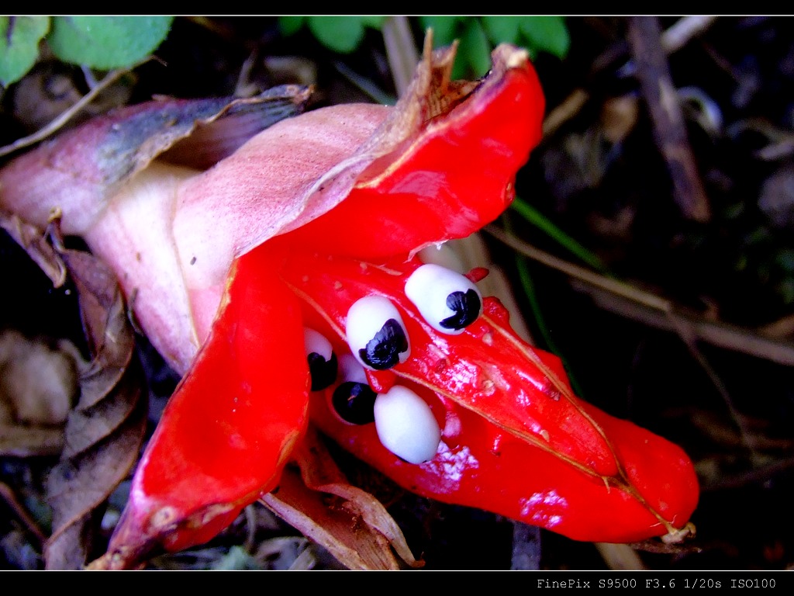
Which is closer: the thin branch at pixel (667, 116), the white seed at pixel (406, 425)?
the white seed
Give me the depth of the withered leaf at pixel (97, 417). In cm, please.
9.4 cm
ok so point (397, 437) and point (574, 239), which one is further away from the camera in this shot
point (574, 239)
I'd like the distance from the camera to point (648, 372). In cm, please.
12.1 cm
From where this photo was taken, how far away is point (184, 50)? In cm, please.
11.7 cm
